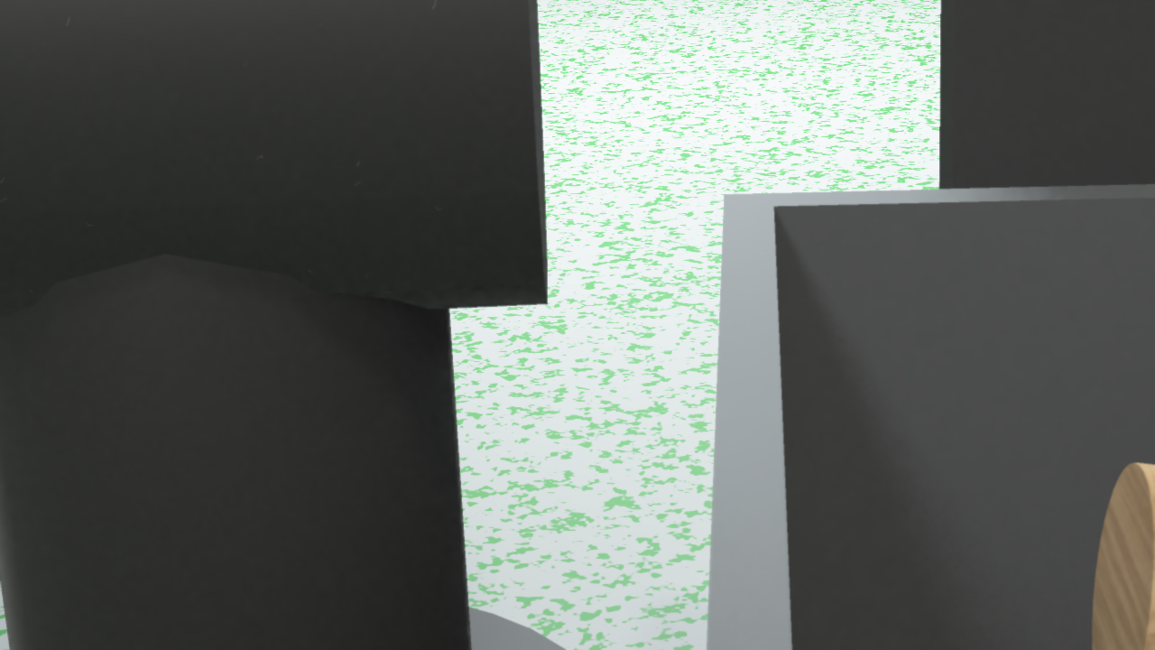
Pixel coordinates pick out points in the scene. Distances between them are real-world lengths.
What distance separates the spot at x=404, y=619 from the spot at x=133, y=190? around 0.089 m
The spot at x=928, y=183 and the spot at x=212, y=282: which is further from the camera? the spot at x=928, y=183
Work out whether the spot at x=102, y=82 or the spot at x=459, y=536 is the more distant one. the spot at x=459, y=536
Estimate how far from the lens the spot at x=909, y=363 is. around 0.420 m
Depth estimate for the spot at x=404, y=619, please. around 0.367 m
Does the spot at x=133, y=190 fall at a range of less than 0.5 m from the camera? yes
need distance the spot at x=102, y=82 to the spot at x=909, y=363 around 0.173 m
